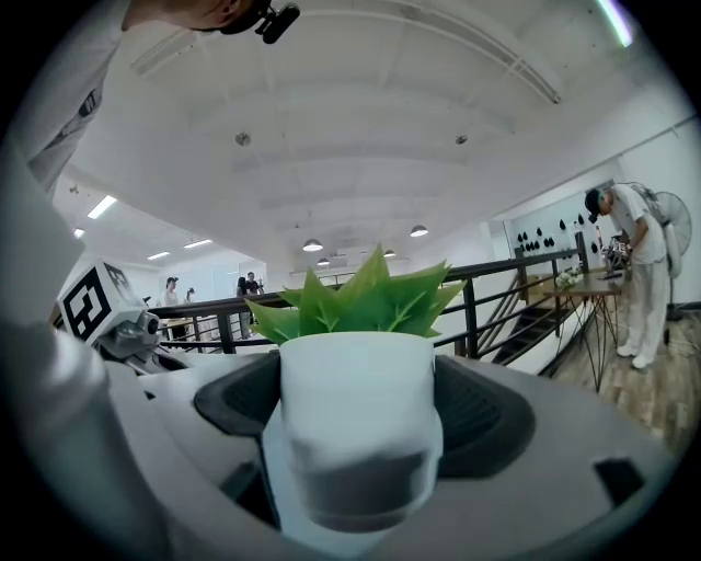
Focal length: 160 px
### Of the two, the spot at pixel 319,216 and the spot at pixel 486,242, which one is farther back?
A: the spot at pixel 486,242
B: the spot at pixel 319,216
B: the spot at pixel 319,216

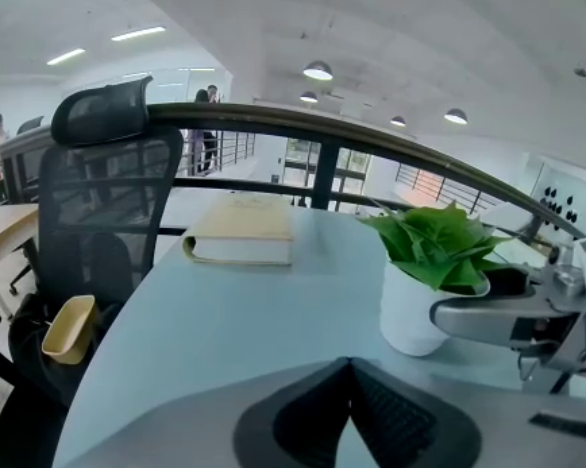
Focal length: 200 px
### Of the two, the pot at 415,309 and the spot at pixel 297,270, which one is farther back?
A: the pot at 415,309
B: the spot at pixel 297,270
B: the spot at pixel 297,270

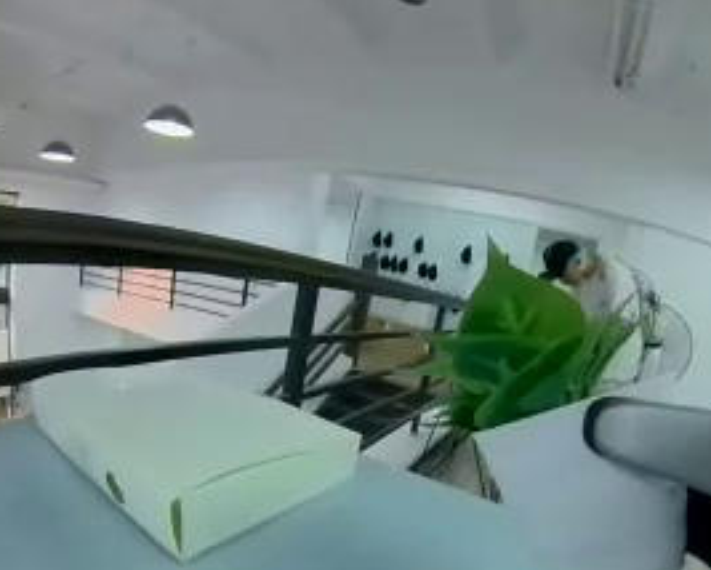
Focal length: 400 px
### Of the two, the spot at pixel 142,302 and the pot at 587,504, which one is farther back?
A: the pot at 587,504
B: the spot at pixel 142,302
B: the spot at pixel 142,302

